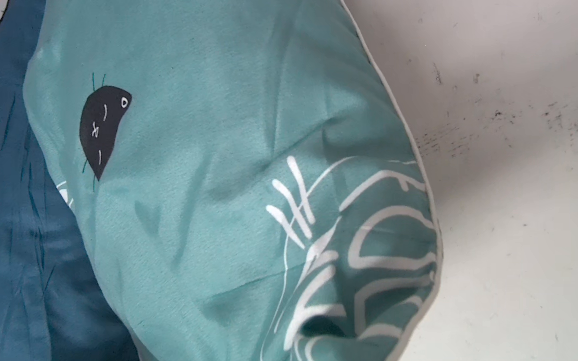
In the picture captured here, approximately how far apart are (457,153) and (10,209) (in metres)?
0.469

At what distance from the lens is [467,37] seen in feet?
0.870

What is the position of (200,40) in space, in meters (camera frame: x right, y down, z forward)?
(-0.045, -0.070, 0.198)

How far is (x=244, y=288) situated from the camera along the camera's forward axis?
16.0 cm

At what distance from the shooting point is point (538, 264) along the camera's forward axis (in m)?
0.205

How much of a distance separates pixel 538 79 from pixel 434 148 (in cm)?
9.0

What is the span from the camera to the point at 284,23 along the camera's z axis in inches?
7.36

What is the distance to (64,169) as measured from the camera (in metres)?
0.287

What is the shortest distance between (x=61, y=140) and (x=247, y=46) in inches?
6.90

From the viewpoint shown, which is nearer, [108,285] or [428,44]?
[108,285]

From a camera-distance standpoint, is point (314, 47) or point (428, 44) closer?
point (314, 47)

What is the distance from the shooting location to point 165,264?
0.654 feet

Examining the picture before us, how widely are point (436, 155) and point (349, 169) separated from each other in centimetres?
15.8

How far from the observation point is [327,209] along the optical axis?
13.9 centimetres

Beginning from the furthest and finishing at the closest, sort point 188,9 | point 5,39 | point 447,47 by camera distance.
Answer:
point 5,39 → point 447,47 → point 188,9

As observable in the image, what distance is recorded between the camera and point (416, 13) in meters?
0.299

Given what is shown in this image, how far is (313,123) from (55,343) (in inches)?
14.82

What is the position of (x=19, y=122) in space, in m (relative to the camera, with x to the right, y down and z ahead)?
(-0.303, -0.061, 0.467)

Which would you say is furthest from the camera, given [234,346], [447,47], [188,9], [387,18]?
[387,18]

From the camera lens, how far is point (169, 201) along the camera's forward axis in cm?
19.4

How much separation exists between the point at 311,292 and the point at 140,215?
0.432 ft

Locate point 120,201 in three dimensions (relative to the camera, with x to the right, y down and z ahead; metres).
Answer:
(-0.095, 0.012, 0.221)
